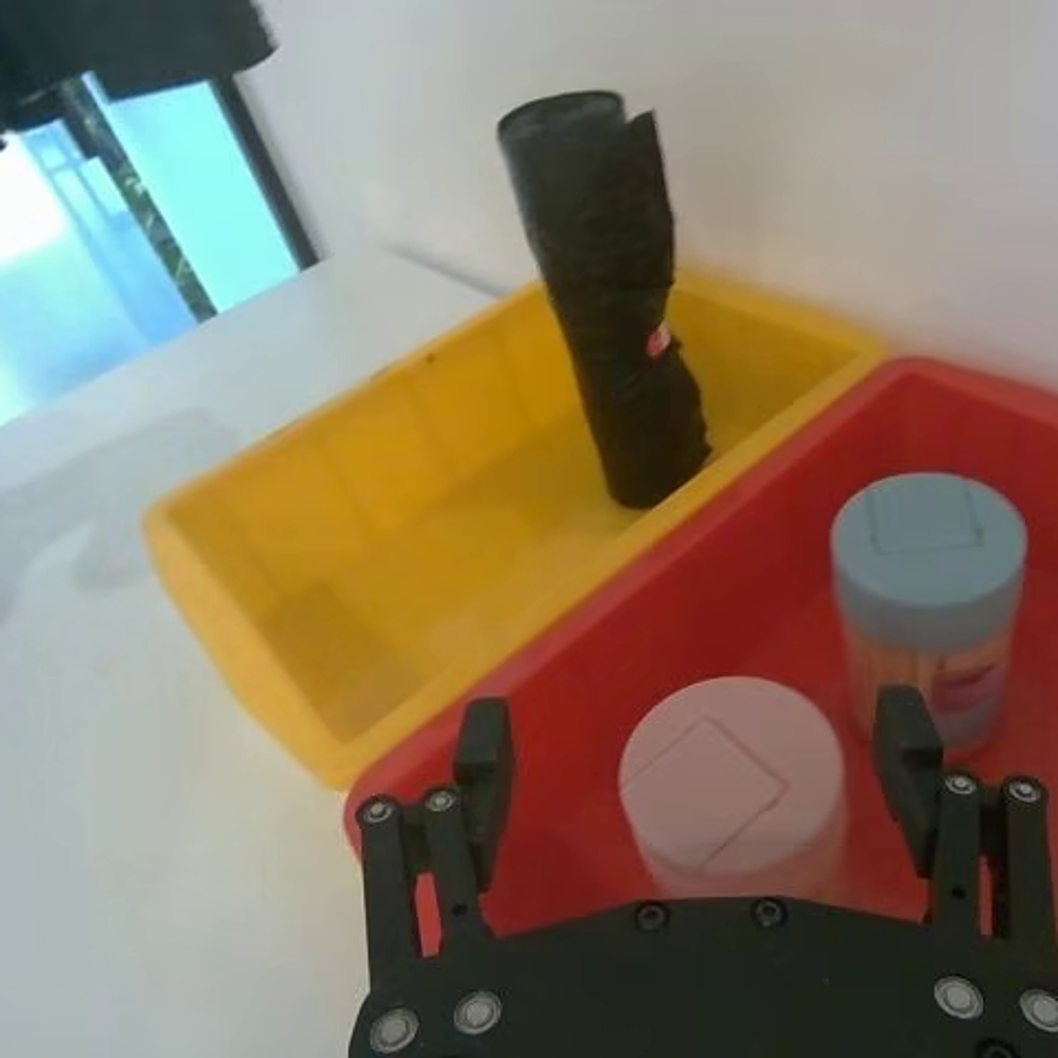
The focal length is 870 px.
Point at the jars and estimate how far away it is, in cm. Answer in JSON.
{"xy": [730, 783], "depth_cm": 19.4}
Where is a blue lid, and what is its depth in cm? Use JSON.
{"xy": [926, 580], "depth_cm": 22.6}
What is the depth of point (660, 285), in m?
0.31
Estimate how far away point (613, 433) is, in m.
0.35
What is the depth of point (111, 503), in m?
0.49
